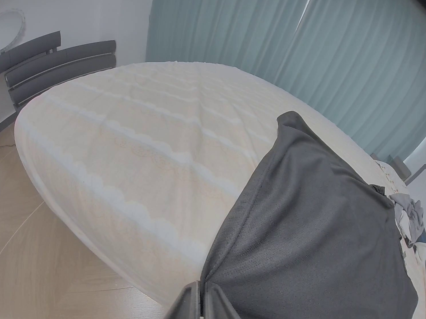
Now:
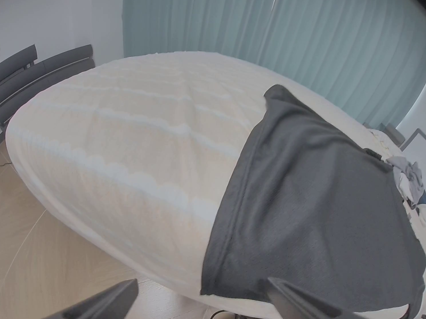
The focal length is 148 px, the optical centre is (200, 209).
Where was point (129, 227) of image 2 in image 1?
[120, 251]
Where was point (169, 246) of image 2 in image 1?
[155, 276]
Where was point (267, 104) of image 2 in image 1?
[279, 129]
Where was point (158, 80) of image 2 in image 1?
[172, 94]
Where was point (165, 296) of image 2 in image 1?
[150, 304]
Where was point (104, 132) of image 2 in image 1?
[107, 149]
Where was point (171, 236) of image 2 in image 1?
[157, 269]
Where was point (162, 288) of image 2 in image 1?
[148, 296]
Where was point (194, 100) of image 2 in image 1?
[202, 123]
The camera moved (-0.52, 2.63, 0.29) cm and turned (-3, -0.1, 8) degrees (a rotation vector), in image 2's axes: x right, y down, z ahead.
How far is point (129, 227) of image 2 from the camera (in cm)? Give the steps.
Match in image 1: (120, 251)
Lens distortion: too large to triangulate
Depth ~ 12.3 cm
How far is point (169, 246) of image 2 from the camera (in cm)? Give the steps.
Match in image 1: (155, 276)
Lens distortion: too large to triangulate
Depth ~ 11.9 cm
